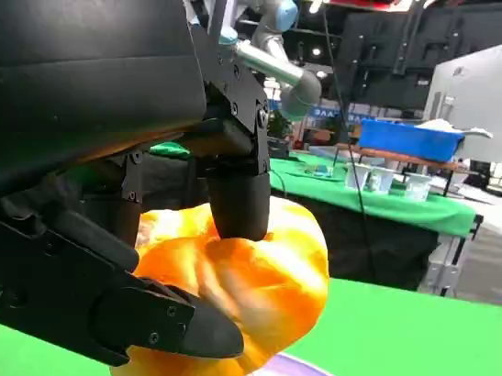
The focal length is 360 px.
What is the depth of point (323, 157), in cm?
141.0
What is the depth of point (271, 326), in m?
0.14
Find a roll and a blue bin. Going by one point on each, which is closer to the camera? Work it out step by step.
Roll: pixel (273, 285), depth ≈ 13.9 cm
Blue bin: pixel (406, 139), depth ≈ 88.7 cm
Depths: 13.9 < 88.7
Closer: roll
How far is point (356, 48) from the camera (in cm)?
232.7
